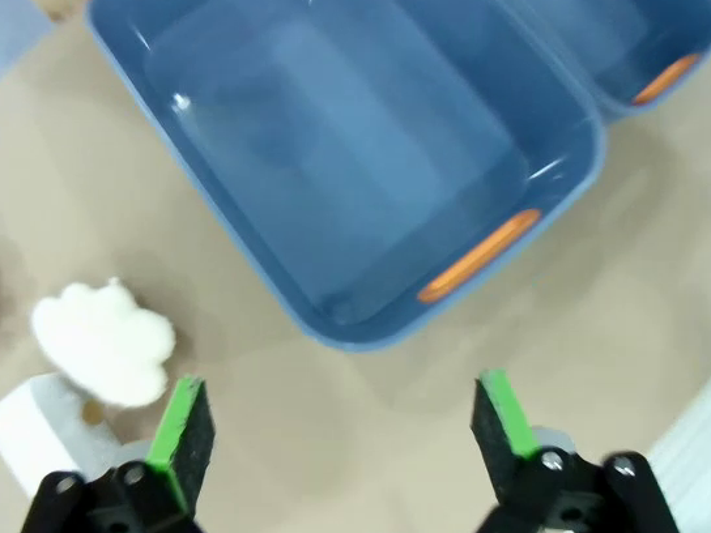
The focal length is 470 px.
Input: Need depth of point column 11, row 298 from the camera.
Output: 29.7 cm.
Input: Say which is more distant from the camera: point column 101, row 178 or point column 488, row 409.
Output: Point column 101, row 178.
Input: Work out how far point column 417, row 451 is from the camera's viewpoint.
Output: 31.2 cm.
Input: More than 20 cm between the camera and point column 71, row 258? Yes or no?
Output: Yes.
